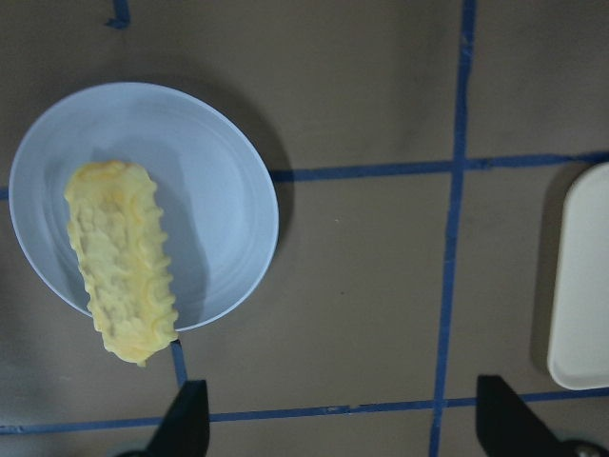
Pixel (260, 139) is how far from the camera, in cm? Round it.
34 centimetres
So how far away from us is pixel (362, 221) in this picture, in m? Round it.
0.37 metres
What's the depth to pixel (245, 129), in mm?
339 millimetres
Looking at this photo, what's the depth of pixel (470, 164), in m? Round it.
0.35 metres
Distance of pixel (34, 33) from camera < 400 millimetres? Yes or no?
yes
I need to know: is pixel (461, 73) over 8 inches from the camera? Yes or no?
yes
